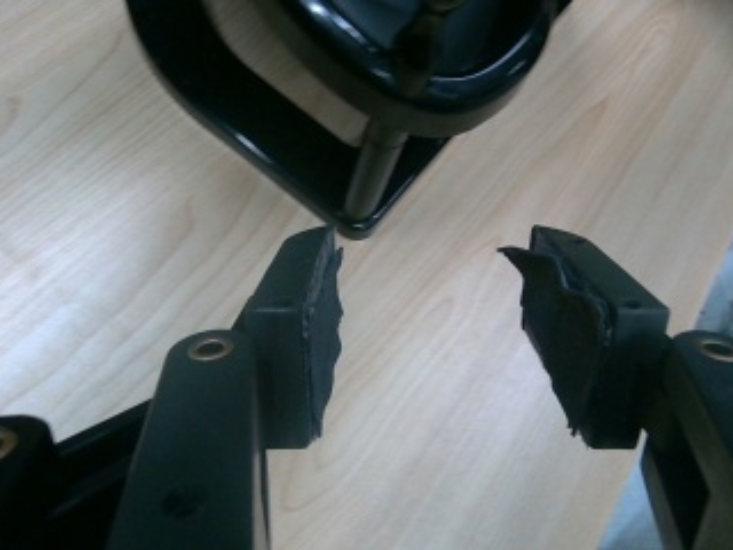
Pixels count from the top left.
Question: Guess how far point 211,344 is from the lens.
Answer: ~7.8 centimeters

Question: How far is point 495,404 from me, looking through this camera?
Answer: ~24.4 centimeters

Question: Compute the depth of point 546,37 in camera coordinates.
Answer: ~18.4 centimeters

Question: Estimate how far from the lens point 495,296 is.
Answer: ~26.4 centimeters

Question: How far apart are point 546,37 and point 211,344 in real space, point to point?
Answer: ~17.3 centimeters

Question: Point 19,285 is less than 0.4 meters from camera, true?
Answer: yes

